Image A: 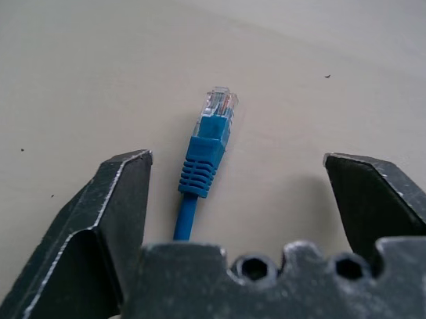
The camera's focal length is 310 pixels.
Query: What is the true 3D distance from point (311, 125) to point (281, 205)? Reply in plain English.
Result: Measured in 3D, the distance from point (311, 125) to point (281, 205) is 37mm.
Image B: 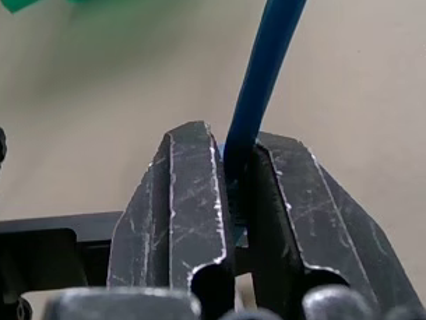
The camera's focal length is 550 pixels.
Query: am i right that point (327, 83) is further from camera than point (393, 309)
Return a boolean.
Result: True
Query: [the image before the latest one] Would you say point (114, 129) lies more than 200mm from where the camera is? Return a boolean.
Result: False
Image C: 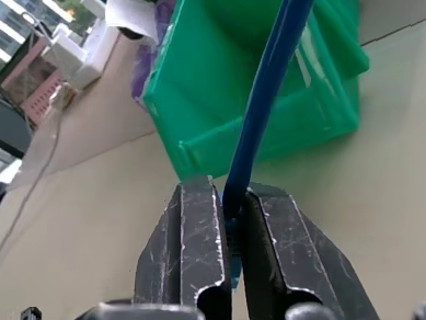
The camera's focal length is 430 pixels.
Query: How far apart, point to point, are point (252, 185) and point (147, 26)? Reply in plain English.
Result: The Euclidean distance from point (252, 185) to point (147, 26) measures 335mm.
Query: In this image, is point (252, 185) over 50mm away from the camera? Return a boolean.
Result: True
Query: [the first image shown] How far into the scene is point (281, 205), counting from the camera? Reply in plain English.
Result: Measured from the camera, point (281, 205) is 105mm away.
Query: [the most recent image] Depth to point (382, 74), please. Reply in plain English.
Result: Seen from the camera, point (382, 74) lies at a depth of 251mm.
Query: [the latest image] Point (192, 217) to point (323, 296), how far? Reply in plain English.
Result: A straight line from point (192, 217) to point (323, 296) would be 25mm long.
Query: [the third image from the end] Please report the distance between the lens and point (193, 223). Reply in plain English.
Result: Relative to the camera, point (193, 223) sits at a depth of 102mm.
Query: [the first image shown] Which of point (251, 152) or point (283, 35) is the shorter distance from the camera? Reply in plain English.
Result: Between point (251, 152) and point (283, 35), the one closer to the camera is point (251, 152).
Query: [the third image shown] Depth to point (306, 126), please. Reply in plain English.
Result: Along the camera's viewing axis, point (306, 126) is 245mm out.
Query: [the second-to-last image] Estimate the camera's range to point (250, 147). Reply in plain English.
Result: The z-distance from the camera to point (250, 147) is 93mm.
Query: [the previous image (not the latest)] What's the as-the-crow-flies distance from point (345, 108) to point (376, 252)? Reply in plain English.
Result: A string stretched from point (345, 108) to point (376, 252) would measure 100mm.
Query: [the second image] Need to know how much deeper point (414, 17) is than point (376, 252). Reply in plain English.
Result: The depth of point (414, 17) minus the depth of point (376, 252) comes out to 98mm.
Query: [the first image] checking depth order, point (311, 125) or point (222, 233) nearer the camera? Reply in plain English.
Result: Between point (311, 125) and point (222, 233), the one closer to the camera is point (222, 233).
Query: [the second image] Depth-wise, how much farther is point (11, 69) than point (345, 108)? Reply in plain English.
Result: Relative to point (345, 108), point (11, 69) is further back by 117mm.
